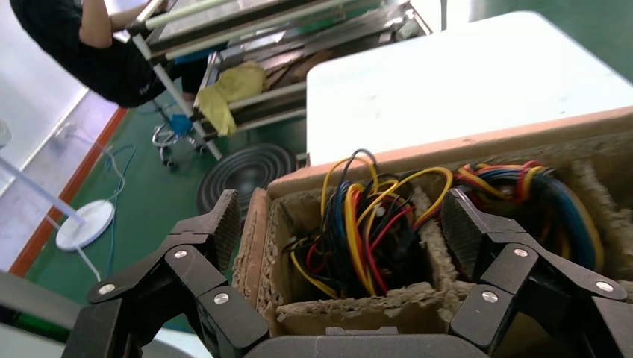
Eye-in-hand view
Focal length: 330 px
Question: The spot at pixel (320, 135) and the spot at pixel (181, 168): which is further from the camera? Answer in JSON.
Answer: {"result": "spot at pixel (181, 168)"}

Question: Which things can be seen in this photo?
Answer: Cardboard box, coloured wires, gripper jaws, white surface, metal rack, yellowish cloth, person

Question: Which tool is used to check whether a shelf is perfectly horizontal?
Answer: A spirit level

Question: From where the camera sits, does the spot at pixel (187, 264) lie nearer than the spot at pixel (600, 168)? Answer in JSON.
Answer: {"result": true}

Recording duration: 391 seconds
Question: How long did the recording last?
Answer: 391 seconds

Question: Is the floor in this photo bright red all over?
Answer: No, it is mostly green.

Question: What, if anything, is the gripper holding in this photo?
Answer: It does not appear to be holding anything, as its jaws are open.

